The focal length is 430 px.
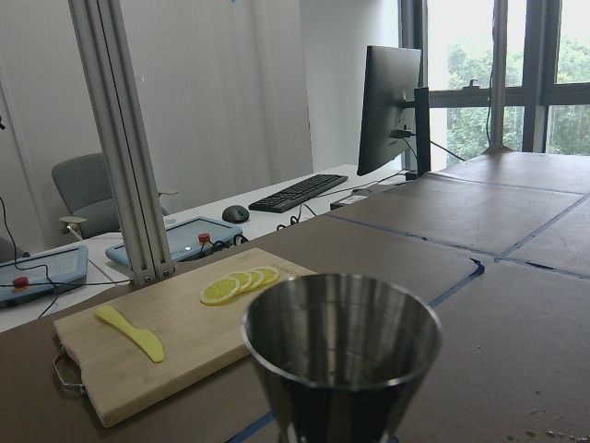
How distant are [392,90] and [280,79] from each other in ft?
4.95

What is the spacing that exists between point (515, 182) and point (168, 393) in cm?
95.2

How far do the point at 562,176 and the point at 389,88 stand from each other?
48.6cm

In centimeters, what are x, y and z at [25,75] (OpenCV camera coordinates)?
(-134.9, -74.2, 212.9)

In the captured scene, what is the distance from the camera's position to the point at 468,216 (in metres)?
0.85

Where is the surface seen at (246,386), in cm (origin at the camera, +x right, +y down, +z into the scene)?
(-5.0, 16.6, 43.8)

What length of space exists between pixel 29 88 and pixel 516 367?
2468 millimetres

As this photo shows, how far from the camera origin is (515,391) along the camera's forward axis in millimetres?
392

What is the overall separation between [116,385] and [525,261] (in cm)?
57.6

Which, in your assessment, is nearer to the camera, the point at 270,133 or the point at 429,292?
the point at 429,292

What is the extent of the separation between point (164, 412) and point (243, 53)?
8.505 ft

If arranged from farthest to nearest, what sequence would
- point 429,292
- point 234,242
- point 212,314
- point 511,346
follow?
1. point 234,242
2. point 429,292
3. point 212,314
4. point 511,346

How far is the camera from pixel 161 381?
0.43 metres

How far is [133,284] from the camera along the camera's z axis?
67.6 cm

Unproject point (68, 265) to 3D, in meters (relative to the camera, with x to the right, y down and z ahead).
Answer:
(-0.534, 0.097, 1.007)

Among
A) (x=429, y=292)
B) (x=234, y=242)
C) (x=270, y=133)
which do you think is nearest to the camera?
(x=429, y=292)

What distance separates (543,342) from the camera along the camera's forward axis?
456 mm

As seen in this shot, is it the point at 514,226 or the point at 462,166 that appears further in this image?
the point at 462,166

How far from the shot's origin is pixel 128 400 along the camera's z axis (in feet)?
1.34

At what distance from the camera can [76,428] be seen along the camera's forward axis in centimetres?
40.3

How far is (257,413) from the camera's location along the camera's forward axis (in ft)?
1.31

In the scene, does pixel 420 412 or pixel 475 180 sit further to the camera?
pixel 475 180

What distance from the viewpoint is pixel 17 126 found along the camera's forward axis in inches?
84.45
